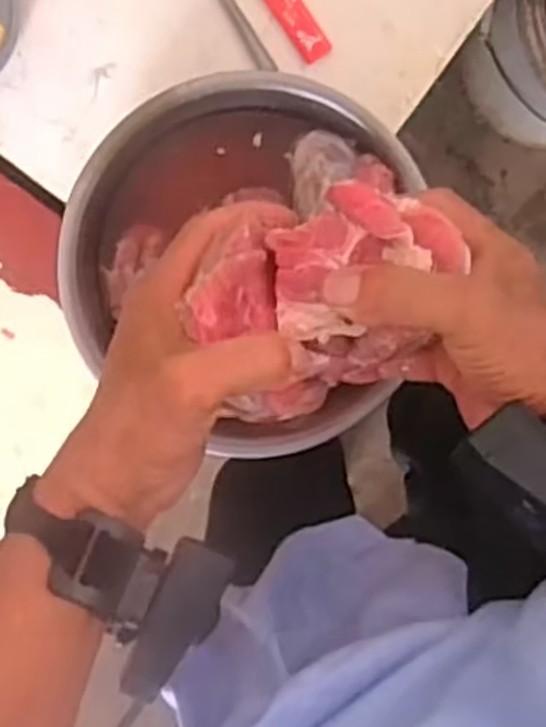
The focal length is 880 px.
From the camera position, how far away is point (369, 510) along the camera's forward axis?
2.389ft

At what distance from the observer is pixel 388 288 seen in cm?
38.3

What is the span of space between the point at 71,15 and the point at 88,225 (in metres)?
0.17

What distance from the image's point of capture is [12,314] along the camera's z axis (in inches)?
25.71

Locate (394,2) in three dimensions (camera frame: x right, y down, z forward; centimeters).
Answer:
(9.1, -27.1, 63.1)

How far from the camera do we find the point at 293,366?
0.40m

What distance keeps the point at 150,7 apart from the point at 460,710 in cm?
50.1

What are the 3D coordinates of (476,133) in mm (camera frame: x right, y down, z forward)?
(322, -365, 1354)

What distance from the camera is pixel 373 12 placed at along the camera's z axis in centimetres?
63.2

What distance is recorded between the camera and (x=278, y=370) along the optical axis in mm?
388

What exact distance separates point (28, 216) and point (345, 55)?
0.862ft

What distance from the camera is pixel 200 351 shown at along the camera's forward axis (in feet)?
1.24

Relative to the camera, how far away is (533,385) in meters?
0.38

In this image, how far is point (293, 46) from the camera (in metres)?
0.63

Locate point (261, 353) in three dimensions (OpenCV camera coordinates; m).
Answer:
(-0.005, -0.005, 0.383)

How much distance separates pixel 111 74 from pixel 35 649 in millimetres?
415

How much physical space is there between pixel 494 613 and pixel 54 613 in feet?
0.59

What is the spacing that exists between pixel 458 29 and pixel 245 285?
0.36 meters
